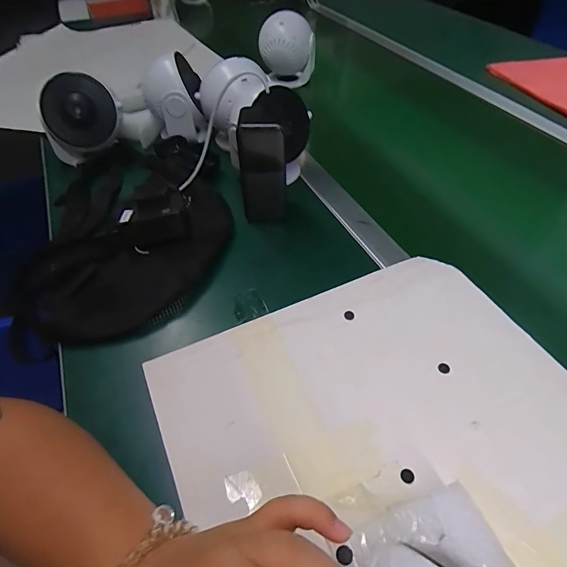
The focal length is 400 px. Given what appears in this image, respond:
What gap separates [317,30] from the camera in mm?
1210

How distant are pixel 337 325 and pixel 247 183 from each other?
20.7cm

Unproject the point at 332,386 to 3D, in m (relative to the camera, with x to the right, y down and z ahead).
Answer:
(0.044, 0.093, 0.360)

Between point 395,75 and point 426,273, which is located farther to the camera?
point 395,75

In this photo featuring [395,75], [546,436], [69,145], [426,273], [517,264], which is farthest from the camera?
[395,75]

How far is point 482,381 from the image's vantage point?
359 mm

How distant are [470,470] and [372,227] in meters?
0.292

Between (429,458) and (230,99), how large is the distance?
0.506 metres

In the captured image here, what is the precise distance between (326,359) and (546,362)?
0.202m

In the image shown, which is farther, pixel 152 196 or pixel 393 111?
pixel 393 111

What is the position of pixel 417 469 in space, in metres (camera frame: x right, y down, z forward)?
(0.104, 0.144, 0.310)

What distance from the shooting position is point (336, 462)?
313mm

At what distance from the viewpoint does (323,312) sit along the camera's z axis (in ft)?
1.370

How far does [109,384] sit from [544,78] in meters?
1.009

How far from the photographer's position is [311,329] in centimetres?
40.3

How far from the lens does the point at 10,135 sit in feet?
2.334

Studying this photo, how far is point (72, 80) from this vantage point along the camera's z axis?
55.8cm

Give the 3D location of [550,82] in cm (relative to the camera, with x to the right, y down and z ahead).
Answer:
(56.0, -42.1, 83.8)

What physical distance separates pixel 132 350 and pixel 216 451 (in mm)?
138

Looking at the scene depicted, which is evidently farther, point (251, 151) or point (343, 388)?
point (251, 151)

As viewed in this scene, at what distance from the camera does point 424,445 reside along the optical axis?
323mm

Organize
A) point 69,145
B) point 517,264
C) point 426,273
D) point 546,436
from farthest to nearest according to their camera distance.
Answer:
point 517,264 > point 69,145 > point 426,273 > point 546,436

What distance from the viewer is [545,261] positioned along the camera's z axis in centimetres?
129.3
